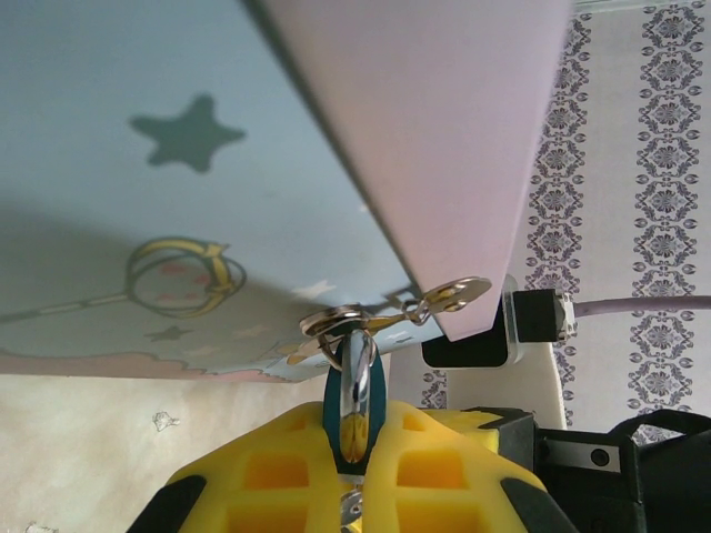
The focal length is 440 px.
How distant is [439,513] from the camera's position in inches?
2.33

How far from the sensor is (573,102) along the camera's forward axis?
0.62 meters

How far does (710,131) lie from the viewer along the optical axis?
56.6 centimetres

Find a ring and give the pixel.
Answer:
[331, 322]

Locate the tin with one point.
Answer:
(167,167)

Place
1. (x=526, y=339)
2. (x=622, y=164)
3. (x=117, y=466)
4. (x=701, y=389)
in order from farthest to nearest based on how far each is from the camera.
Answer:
(x=622, y=164), (x=701, y=389), (x=526, y=339), (x=117, y=466)

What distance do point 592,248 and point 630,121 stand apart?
18.2 cm

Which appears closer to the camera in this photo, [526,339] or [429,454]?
[429,454]

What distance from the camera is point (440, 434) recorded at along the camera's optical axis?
7.7 centimetres

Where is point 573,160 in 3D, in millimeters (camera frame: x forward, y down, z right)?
(612, -155, 319)

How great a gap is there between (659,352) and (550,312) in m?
0.50

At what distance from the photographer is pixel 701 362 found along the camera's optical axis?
1.790 ft

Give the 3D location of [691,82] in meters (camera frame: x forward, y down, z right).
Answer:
(0.577, -0.250, 0.458)

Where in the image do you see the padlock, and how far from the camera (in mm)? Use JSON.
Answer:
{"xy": [356, 395], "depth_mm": 74}

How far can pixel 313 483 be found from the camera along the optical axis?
0.06 metres

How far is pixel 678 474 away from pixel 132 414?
0.23 m

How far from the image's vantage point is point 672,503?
185mm

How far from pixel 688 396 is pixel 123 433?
65.3 centimetres

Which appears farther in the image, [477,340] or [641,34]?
[641,34]

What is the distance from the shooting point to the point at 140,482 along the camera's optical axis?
159 mm
